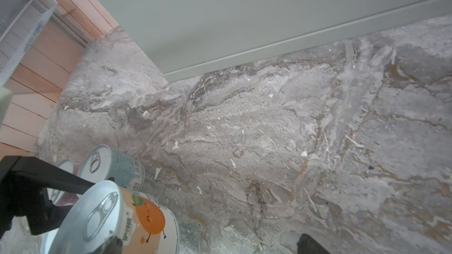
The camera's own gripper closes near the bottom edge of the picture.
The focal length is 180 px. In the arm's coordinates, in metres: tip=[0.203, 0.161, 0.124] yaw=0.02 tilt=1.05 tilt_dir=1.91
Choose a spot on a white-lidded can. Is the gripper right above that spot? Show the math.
White-lidded can: at (106, 164)
Going straight down, the gripper lands at: (259, 245)
Error right in the picture: about -0.180 m
Error up in the picture: about 0.095 m
Picture right, in the arm's axes = (cos(yaw), sin(yaw)) = (cos(0.02), sin(0.02)) = (1.000, 0.020)
Picture up, in the arm's axes = (-sin(yaw), cos(yaw)) = (-0.020, 1.000)
Move = error right * picture right + error up * picture up = -0.180 * (1.000, 0.020) + 0.095 * (-0.020, 1.000) = (-0.182, 0.091) m
Goal = tip + move = (0.203, 0.161) + (-0.182, 0.091) = (0.021, 0.252) m
Length of the move = sqrt((-0.182)^2 + 0.091^2) = 0.203 m
Lined up (within 0.02 m)? 0.203 >= 0.02, so no
